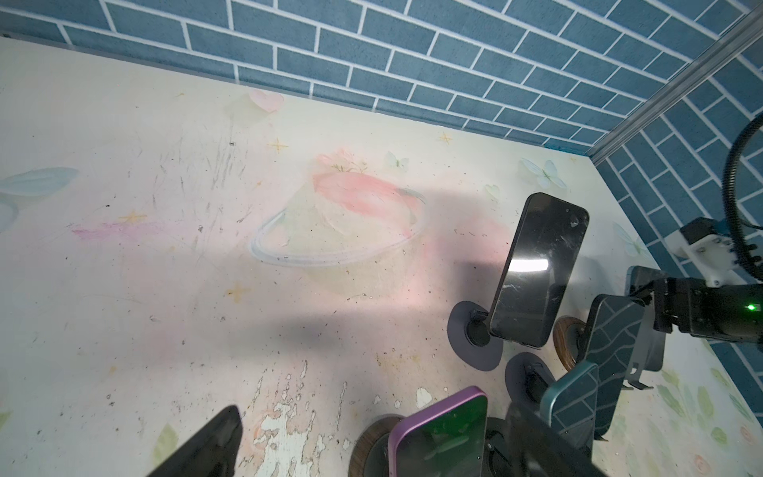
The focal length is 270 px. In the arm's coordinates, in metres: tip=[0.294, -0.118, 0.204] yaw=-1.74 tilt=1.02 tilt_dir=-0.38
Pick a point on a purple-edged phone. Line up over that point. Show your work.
Purple-edged phone: at (438, 438)
Going straight down, the gripper lands at: (302, 424)
Offset right in the image ≈ 0.065 m
Offset up in the image ≈ -0.009 m
Image right, in the arm's axes = (cos(yaw), sin(yaw)) = (cos(-1.74), sin(-1.74)) = (-0.168, -0.986)
Image up, in the arm's axes = (-sin(yaw), cos(yaw)) = (0.986, -0.168)
Move = offset right · image right + offset up · image up = 0.065 · (-0.168, -0.986) + (-0.009) · (0.986, -0.168) = (-0.020, -0.063) m
Target = tip + move = (0.294, -0.118) + (-0.020, -0.063) = (0.274, -0.181) m
Length of the move = √((-0.020)² + (-0.063)²) = 0.066 m
Lined up before the move (within 0.02 m)? 0.066 ≥ 0.02, so no
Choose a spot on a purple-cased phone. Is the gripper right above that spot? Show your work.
Purple-cased phone: at (473, 393)
Going straight down, the gripper lands at: (302, 424)
Offset right in the image ≈ 0.086 m
Offset up in the image ≈ 0.013 m
Image right, in the arm's axes = (cos(yaw), sin(yaw)) = (cos(-1.74), sin(-1.74)) = (-0.168, -0.986)
Image up, in the arm's axes = (-sin(yaw), cos(yaw)) = (0.986, -0.168)
Move = offset right · image right + offset up · image up = 0.086 · (-0.168, -0.986) + 0.013 · (0.986, -0.168) = (-0.002, -0.087) m
Target = tip + move = (0.294, -0.118) + (-0.002, -0.087) = (0.292, -0.205) m
Length of the move = √((-0.002)² + (-0.087)²) = 0.087 m
Lined up (within 0.02 m)? 0.087 ≥ 0.02, so no
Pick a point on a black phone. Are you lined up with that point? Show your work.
Black phone: at (552, 225)
Going straight down, the gripper lands at: (302, 424)
Offset right in the image ≈ 0.220 m
Offset up in the image ≈ 0.163 m
Image right, in the arm's axes = (cos(yaw), sin(yaw)) = (cos(-1.74), sin(-1.74)) = (-0.168, -0.986)
Image up, in the arm's axes = (-sin(yaw), cos(yaw)) = (0.986, -0.168)
Move = offset right · image right + offset up · image up = 0.220 · (-0.168, -0.986) + 0.163 · (0.986, -0.168) = (0.124, -0.244) m
Target = tip + move = (0.294, -0.118) + (0.124, -0.244) = (0.418, -0.362) m
Length of the move = √(0.124² + (-0.244)²) = 0.274 m
Lined up (within 0.02 m)? 0.274 ≥ 0.02, so no
